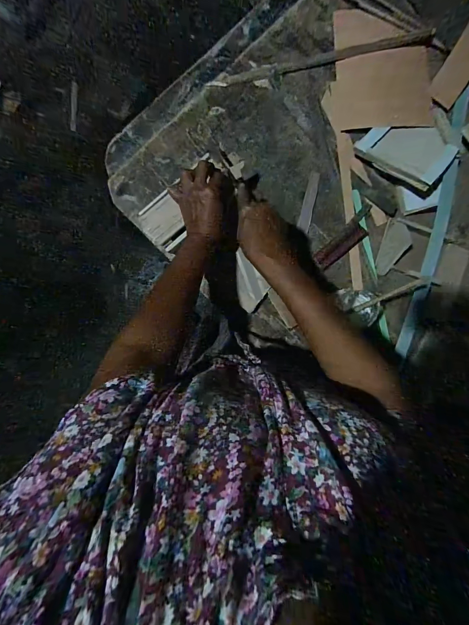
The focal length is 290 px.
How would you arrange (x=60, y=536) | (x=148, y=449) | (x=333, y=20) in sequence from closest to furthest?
(x=60, y=536), (x=148, y=449), (x=333, y=20)

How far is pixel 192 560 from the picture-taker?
15.4 cm

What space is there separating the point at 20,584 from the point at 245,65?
0.699m

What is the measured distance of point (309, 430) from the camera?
21.9 centimetres

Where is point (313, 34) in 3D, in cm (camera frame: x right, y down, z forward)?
(14.8, -51.7, 51.1)

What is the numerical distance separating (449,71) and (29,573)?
0.821 meters

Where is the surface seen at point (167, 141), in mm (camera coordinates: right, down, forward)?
(-121, -314, 525)

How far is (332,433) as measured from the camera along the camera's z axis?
220mm

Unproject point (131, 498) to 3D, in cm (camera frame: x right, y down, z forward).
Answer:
(-5.7, 10.3, 17.3)

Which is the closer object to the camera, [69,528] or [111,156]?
[69,528]

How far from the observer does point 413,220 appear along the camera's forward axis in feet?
1.635

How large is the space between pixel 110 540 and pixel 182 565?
0.126ft

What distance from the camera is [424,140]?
0.511 metres

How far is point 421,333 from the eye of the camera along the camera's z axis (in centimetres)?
51.2

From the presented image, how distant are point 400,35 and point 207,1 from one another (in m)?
0.355

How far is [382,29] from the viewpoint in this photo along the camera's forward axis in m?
0.499

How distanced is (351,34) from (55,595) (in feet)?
2.597

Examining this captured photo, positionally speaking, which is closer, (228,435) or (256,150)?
(228,435)

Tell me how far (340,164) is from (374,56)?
21.2 centimetres

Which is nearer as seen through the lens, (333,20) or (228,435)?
(228,435)

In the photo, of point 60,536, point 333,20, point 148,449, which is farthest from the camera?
point 333,20

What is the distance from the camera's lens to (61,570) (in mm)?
151

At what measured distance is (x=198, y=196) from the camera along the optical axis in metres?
0.419
